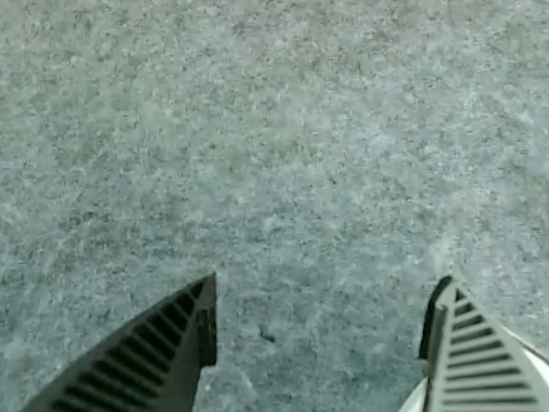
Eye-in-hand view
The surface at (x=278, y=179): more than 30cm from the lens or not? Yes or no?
No
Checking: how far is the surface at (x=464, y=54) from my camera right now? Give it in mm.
~222mm
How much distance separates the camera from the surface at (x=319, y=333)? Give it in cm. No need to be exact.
~19cm
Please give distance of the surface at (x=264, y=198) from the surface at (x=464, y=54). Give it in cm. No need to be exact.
~9cm
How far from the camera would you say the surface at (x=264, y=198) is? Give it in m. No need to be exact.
~0.21m
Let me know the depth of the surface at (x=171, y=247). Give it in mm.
~201mm
